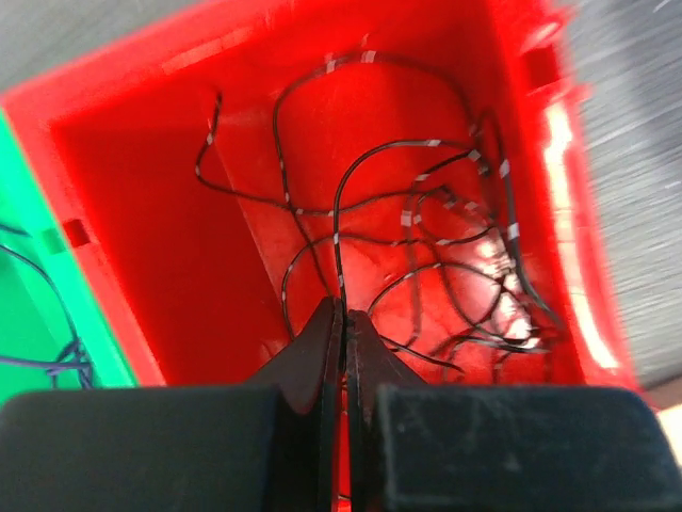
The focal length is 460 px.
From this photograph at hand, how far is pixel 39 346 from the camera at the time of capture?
21.8cm

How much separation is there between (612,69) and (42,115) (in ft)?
0.53

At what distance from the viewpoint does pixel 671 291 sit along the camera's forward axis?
16.1cm

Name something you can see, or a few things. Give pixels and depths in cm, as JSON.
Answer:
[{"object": "red bin", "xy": [222, 48], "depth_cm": 9.7}]

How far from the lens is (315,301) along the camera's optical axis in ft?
0.63

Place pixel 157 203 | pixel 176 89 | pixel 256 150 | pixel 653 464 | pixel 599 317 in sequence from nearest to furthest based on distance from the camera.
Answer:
pixel 653 464 → pixel 599 317 → pixel 176 89 → pixel 157 203 → pixel 256 150

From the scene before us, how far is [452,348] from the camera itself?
184 mm

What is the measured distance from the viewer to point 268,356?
6.91 inches

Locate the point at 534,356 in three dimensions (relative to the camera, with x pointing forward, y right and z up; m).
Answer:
(0.178, 0.076, -0.040)

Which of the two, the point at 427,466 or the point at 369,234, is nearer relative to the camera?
the point at 427,466

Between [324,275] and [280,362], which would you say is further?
[324,275]

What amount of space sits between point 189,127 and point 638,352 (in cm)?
18.4

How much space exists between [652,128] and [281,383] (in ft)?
0.47

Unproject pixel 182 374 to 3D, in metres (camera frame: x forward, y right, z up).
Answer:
(0.130, -0.044, -0.033)

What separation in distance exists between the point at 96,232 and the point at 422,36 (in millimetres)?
114

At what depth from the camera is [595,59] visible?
0.14 m

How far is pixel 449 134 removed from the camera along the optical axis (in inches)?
6.25

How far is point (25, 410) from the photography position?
3.4 centimetres
